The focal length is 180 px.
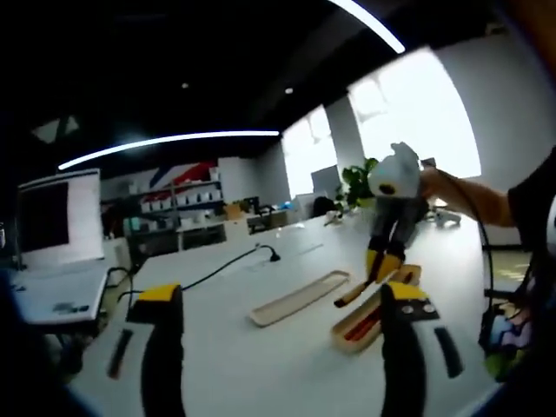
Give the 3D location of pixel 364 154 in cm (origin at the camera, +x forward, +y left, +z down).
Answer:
(259.4, -129.2, -82.4)

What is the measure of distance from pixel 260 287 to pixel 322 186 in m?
2.936

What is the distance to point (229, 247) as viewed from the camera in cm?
91.6

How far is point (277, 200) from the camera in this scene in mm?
5118

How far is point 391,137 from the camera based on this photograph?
7.054 ft

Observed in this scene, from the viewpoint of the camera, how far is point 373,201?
888mm

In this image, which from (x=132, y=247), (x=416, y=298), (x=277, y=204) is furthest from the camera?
(x=277, y=204)

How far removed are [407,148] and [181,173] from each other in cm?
542.1

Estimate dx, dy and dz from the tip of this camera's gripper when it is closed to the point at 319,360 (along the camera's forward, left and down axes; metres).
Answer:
(0.038, -0.048, 0.142)

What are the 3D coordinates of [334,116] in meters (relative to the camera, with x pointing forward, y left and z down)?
(2.924, -0.928, -1.620)

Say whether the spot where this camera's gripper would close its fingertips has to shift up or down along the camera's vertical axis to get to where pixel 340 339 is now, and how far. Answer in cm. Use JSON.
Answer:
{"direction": "down", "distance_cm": 12.1}

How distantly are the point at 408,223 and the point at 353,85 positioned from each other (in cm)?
310.0

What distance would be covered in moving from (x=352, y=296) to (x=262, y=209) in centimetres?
304.5

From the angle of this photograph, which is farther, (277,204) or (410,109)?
(277,204)

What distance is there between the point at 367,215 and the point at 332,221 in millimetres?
282

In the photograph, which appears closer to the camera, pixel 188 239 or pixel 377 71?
pixel 377 71

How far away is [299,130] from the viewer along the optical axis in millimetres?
3918

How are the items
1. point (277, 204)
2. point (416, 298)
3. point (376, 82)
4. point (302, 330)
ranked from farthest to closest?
point (277, 204)
point (376, 82)
point (302, 330)
point (416, 298)

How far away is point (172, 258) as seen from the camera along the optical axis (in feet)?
2.587

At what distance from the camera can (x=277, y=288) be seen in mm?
392

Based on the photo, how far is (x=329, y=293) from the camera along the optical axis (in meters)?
0.331

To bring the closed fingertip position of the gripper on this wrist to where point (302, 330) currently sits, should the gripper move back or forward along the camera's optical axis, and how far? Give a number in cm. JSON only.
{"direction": "forward", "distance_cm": 10.7}

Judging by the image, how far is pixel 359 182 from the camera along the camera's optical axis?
0.987 meters

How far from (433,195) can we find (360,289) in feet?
0.653

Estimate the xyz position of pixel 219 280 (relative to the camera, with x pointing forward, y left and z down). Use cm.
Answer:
(48.1, 18.7, 21.8)

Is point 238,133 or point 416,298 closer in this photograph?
point 416,298

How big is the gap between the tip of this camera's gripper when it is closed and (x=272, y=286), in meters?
0.319
